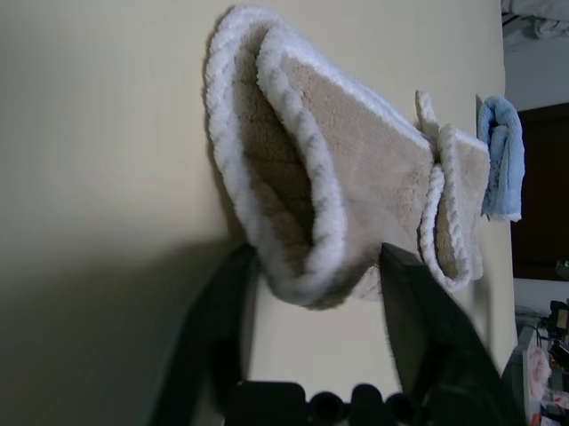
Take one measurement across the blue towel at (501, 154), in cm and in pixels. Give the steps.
Physical span ≈ 14.4 cm
Edge pixels: (498, 96), (505, 219)
Span in pixels = √((505 − 498)² + (219 − 96)²) = 123 px
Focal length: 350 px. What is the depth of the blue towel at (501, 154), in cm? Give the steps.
Depth = focal length × physical span / span in pixels = 350 × 14.4 / 123 = 41.0 cm
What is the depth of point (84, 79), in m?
0.09
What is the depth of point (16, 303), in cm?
8.1
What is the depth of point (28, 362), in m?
0.08
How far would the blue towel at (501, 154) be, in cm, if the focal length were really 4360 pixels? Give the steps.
Depth = focal length × physical span / span in pixels = 4360 × 14.4 / 123 = 510.4 cm
